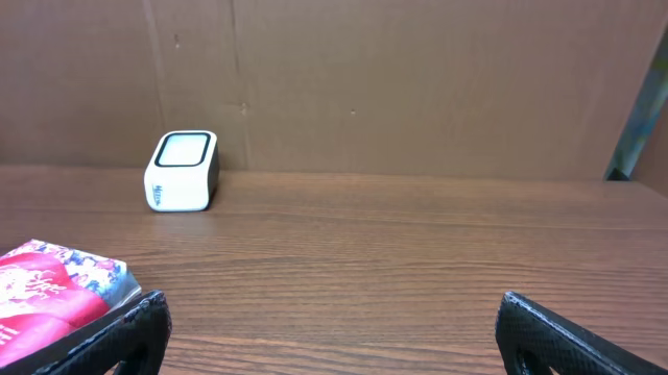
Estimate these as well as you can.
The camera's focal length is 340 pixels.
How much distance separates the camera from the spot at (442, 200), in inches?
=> 21.7 inches
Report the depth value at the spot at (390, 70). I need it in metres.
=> 0.564 metres
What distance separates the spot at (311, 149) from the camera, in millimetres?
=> 629 millimetres
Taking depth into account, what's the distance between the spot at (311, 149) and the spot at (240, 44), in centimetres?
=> 21.4 centimetres
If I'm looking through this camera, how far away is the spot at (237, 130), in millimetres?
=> 620 millimetres
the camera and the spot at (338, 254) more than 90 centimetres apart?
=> no
